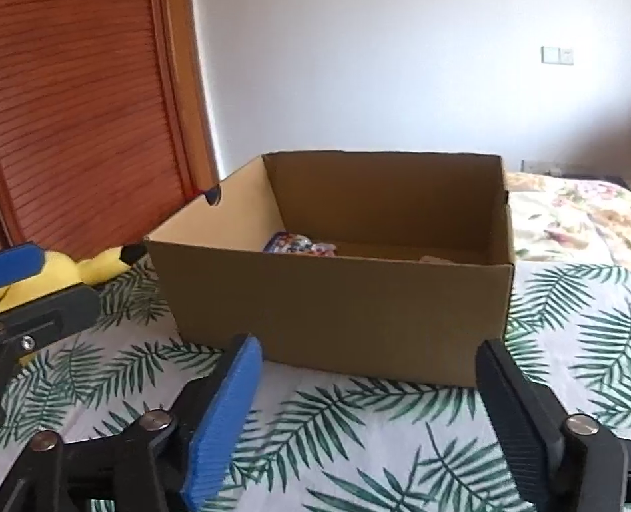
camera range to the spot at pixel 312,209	53.4 centimetres
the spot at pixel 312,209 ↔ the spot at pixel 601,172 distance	195.4 centimetres
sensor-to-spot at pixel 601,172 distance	174.2 centimetres
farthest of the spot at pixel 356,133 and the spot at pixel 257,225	the spot at pixel 356,133
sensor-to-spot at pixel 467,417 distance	28.1 centimetres
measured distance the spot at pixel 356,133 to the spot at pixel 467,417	199.3 centimetres
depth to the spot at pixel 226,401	9.5 centimetres
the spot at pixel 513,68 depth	166.1 centimetres
